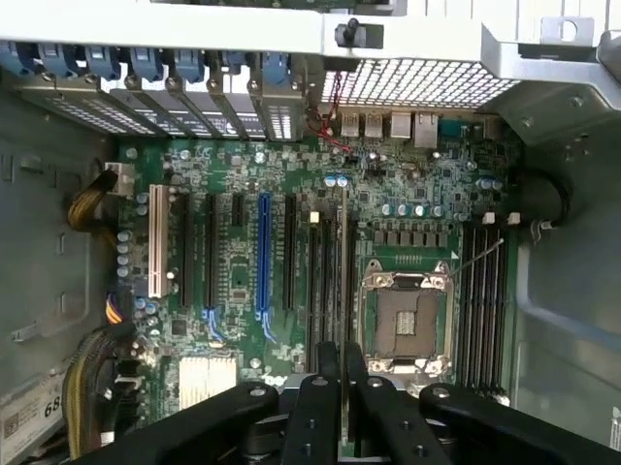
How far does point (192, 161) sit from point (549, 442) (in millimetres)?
282

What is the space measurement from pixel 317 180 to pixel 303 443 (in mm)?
243

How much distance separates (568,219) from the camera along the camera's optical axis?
0.855 ft

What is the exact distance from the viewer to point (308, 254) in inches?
12.03

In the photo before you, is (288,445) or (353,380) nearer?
(288,445)

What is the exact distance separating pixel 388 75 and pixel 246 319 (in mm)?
206

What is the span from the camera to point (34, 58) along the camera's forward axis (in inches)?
7.18

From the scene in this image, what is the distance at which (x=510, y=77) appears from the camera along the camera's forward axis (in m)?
0.171

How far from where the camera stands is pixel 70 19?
0.146m

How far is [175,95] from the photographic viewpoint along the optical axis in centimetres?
19.8

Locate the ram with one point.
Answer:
(345, 271)

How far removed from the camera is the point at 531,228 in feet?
0.973

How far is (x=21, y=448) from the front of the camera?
0.703 ft

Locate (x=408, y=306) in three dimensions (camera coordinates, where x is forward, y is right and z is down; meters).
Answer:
(0.308, 0.080, 0.056)

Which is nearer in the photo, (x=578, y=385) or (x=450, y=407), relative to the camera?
(x=450, y=407)

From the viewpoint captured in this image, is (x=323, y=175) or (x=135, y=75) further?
(x=323, y=175)

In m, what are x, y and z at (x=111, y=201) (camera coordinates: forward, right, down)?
(0.293, -0.153, -0.028)

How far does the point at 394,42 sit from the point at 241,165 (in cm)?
17.4
